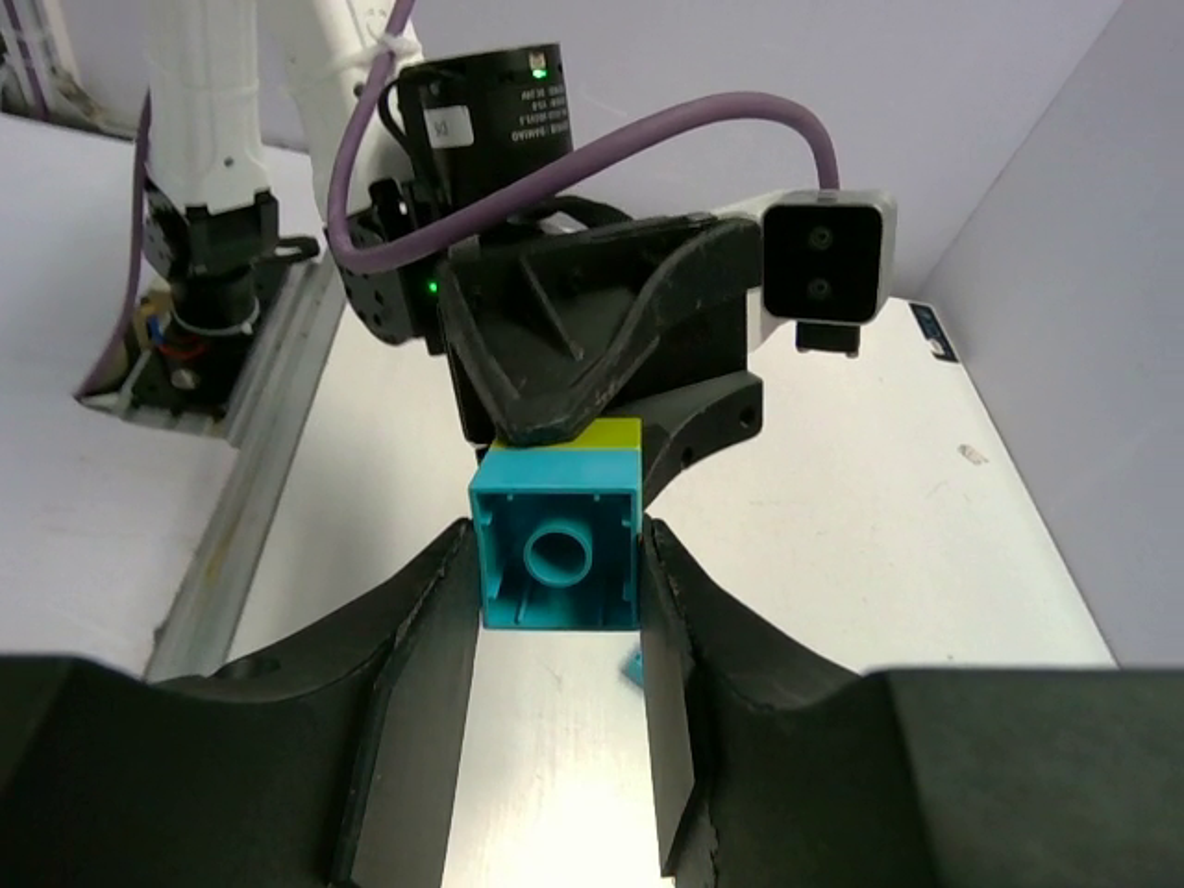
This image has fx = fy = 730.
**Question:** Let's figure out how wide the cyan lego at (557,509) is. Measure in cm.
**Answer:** 3.1

